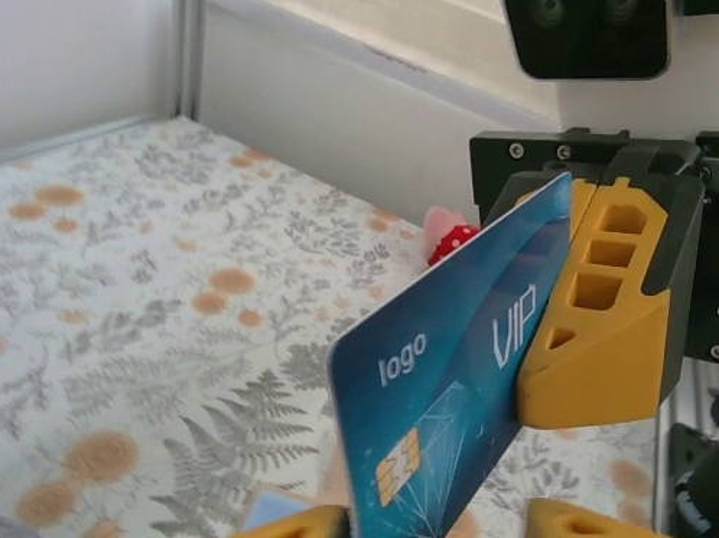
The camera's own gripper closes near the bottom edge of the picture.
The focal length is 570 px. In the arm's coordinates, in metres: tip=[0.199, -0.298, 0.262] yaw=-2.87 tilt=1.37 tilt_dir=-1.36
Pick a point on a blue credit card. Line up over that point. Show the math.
Blue credit card: pixel (425, 369)
Going straight down, the gripper lands at: (434, 532)
Offset right in the image: about -0.008 m
Offset up in the image: about 0.012 m
Image right, in the arm's axes = (cos(yaw), sin(yaw)) = (cos(-2.87), sin(-2.87)) = (-0.963, -0.268)
Image up, in the arm's axes = (-sin(yaw), cos(yaw)) = (0.268, -0.963)
Move = offset right * image right + offset up * image up = -0.008 * (-0.963, -0.268) + 0.012 * (0.268, -0.963) = (0.011, -0.009) m
Goal = tip + move = (0.199, -0.298) + (0.011, -0.009) = (0.210, -0.307) m
Distance to move = sqrt(0.011^2 + (-0.009)^2) = 0.014 m
Lined up before the move (within 0.02 m)? 0.014 < 0.02, so yes
